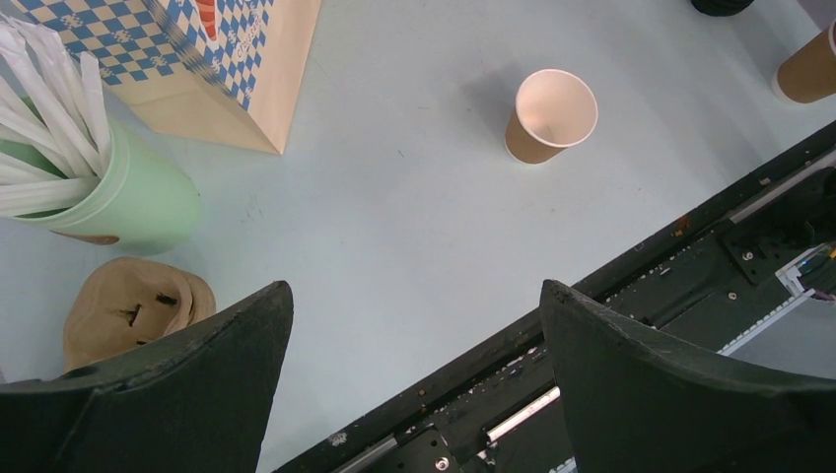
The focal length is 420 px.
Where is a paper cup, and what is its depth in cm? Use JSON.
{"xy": [552, 122], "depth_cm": 51.3}
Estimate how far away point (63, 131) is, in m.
0.326
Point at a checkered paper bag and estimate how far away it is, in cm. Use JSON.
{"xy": [201, 58], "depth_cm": 33.1}
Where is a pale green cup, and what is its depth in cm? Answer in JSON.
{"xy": [137, 214], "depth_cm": 37.6}
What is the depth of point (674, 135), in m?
0.549
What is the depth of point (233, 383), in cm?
10.2
